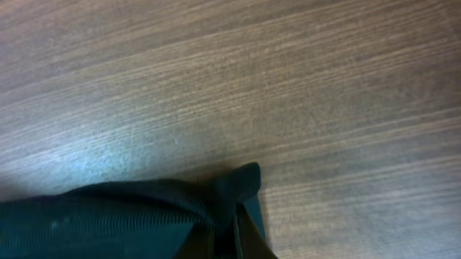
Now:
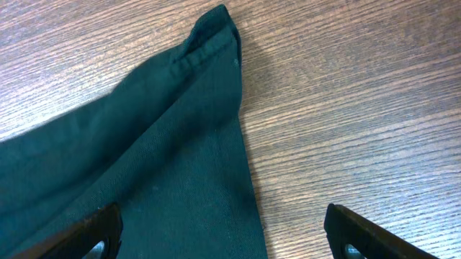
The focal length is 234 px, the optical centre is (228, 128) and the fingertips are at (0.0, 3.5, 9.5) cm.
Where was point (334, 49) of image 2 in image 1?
[339, 99]
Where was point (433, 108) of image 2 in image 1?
[423, 155]
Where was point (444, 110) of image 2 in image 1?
[432, 157]
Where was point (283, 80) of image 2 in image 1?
[293, 122]
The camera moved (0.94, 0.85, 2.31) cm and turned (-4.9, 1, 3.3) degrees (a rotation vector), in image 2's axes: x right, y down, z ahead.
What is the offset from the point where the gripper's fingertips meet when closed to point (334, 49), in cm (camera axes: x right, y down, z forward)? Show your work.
Same point in image 1: (339, 99)
Lens distortion: small
Corrected for the turn = (339, 99) rotated by (4.9, -1, -3.3) degrees = (333, 72)
Shift in y = 72 - 49 = 23 px
Pixels from centre = 72 - 128 = -56 px
Depth = (focal length × move down - pixels from centre × move ahead) / shift = (234 × 0.85 - (-56) × 2.31) / 23 = (198.9 - (-129.36)) / 23 = 328.26 / 23 = 14.3 cm
Right of the camera = (x - centre x) × depth / focal length = (334 - 228) × 14.3 / 234 = 6.5 cm
Down from the camera = (y - centre y) × depth / focal length = (49 - 128) × 14.3 / 234 = -4.8 cm
Offset = (right, down, depth) - fingertips = (6.5, -4.8, 14.3) - (0.0, 3.5, 9.5) = (6.5, -8.3, 4.8) cm
Between the fingers? no
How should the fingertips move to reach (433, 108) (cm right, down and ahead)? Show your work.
Same point in image 1: (423, 155)
Lens distortion: small
Corrected for the turn = (423, 155) rotated by (4.9, -1, -3.3) degrees = (416, 124)
Shift in x = 416 - 433 = -17 px
Pixels from centre = 416 - 228 = 188 px
Depth = (focal length × move right - pixels from centre × move ahead) / shift = (234 × 0.94 - 188 × 2.31) / (-17) = (219.96 - 434.28) / (-17) = -214.32 / (-17) = 12.6 cm
Right of the camera ≈ 11.2 cm
Down from the camera ≈ -1.1 cm
Offset = (right, down, depth) - fingertips = (11.2, -1.1, 12.6) - (0.0, 3.5, 9.5) = (11.2, -4.6, 3.1) cm
Between the fingers? no
